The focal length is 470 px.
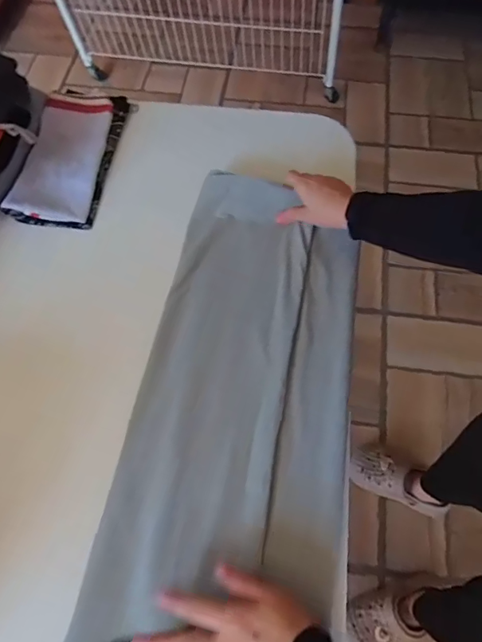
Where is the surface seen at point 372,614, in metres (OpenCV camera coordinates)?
(0.281, 0.569, 1.080)

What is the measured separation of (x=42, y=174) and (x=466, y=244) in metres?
0.542

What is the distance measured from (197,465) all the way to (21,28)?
1.981 meters

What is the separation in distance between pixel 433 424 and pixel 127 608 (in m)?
0.929

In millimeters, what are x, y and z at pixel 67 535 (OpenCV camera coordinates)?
(-209, 251, 687)

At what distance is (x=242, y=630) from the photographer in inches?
17.60

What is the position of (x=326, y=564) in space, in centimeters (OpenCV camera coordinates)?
(9.2, 23.0, 52.5)

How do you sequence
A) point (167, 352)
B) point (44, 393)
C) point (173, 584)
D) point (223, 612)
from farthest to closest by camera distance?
point (44, 393) > point (167, 352) > point (173, 584) > point (223, 612)

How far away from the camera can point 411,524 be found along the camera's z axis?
1.169m

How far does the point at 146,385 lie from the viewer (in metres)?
0.559

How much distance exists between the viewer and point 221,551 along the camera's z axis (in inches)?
20.80

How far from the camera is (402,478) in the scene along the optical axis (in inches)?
44.63

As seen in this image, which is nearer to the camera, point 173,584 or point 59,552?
point 173,584

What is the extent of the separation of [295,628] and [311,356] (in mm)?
239

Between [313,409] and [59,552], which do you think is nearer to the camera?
[313,409]

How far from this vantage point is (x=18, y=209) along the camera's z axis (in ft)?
2.060

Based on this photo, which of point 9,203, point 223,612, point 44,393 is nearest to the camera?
point 223,612

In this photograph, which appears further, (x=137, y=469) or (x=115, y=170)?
(x=115, y=170)

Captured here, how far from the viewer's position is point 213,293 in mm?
566

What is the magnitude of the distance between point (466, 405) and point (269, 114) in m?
0.934

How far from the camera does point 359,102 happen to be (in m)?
1.558

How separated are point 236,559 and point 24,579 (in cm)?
28.2

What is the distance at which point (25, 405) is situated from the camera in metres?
0.698
